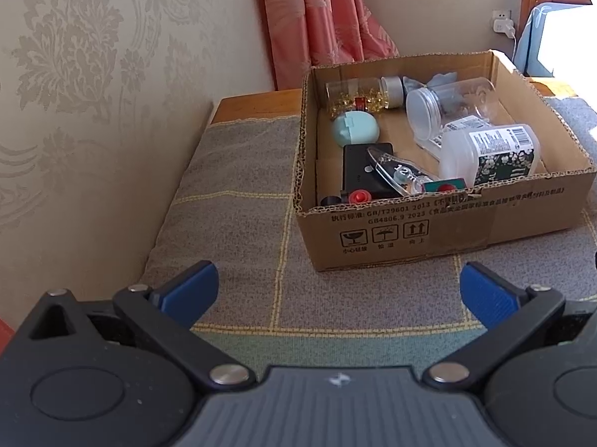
Carrying the mint green case at (356,130) to the white labelled bottle means a horizontal move to the right in the frame.
The vertical direction in the picture that takes the open cardboard box at (444,231) to the mint green case at (356,130) is up.
Toward the white labelled bottle at (491,153), the open cardboard box at (444,231) needs a camera-frame move of 0.043 m to the right, 0.062 m up and 0.005 m forward.
